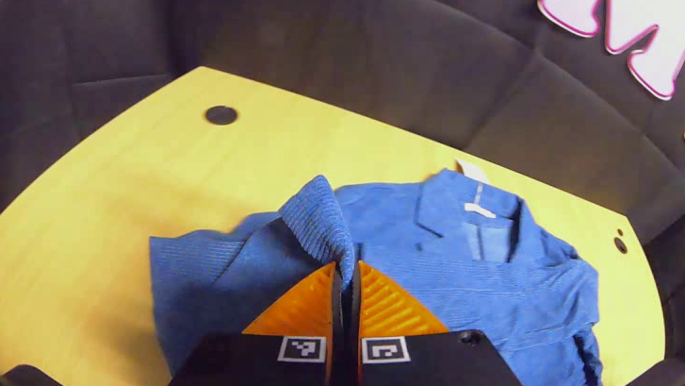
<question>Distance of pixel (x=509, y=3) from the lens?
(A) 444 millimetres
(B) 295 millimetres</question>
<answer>(B)</answer>
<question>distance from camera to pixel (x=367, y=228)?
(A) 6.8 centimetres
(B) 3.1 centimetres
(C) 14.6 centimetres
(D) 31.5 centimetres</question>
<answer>(D)</answer>
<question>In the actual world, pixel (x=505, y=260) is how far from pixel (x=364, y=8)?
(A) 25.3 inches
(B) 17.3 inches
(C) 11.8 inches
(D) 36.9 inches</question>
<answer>(B)</answer>
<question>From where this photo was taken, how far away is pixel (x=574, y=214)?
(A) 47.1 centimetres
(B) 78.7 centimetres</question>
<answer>(A)</answer>
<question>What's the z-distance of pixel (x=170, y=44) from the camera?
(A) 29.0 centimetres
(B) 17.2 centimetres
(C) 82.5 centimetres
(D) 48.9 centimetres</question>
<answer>(D)</answer>
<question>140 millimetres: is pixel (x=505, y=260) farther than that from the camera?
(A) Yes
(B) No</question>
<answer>(A)</answer>
